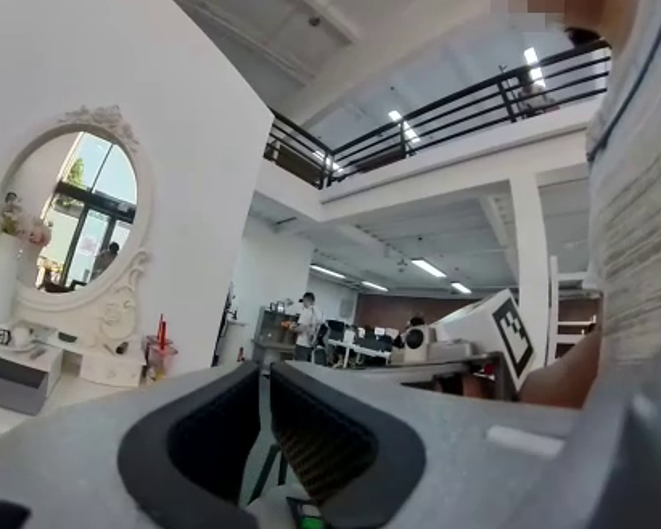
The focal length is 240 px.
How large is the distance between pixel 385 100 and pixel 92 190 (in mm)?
5175

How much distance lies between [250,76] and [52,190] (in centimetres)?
512.5

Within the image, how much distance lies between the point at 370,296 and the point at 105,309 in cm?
552.2

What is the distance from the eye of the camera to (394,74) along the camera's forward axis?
3411 mm

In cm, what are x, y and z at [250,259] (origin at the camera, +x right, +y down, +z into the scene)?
(-136.8, -7.2, 400.1)

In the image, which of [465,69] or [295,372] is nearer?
[295,372]

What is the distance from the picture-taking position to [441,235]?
13.470ft

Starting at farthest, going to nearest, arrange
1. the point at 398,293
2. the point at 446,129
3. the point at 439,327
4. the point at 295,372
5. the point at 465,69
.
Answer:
the point at 398,293 > the point at 465,69 > the point at 446,129 > the point at 439,327 > the point at 295,372

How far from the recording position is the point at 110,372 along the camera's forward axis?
0.469 metres

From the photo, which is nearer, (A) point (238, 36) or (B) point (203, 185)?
(B) point (203, 185)

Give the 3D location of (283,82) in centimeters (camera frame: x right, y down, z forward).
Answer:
(-81.7, -391.5, 434.6)

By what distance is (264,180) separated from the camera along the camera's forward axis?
118.26 inches

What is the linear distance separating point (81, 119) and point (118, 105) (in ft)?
0.480

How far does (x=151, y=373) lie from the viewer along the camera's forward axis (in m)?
0.543

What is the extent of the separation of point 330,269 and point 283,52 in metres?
4.618

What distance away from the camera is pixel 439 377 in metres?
0.148

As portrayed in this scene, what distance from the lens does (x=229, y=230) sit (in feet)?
3.045

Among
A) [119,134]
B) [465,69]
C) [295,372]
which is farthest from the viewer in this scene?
[465,69]

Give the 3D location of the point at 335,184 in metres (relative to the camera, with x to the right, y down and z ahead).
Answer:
(0.099, -1.188, 3.528)

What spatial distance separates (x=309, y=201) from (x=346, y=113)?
259.0 centimetres

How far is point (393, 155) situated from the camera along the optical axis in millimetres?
3162

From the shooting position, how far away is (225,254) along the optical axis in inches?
36.15

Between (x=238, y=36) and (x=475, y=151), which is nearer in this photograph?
(x=475, y=151)
